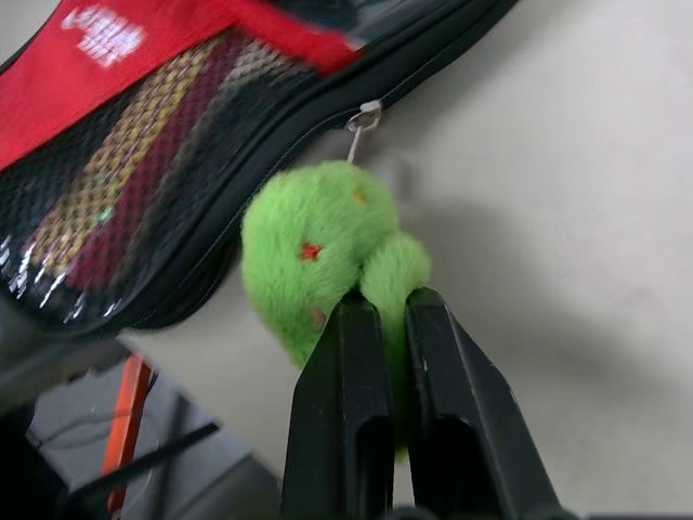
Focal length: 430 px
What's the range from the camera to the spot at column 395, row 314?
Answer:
82 mm
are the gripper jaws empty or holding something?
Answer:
they're holding something.
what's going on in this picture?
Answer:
a black gripper is pinching a fluffy green charm that hangs from the zipper of a black and red mesh pouch on a pale surface.
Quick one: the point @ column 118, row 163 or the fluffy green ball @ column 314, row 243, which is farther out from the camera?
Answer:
The point @ column 118, row 163
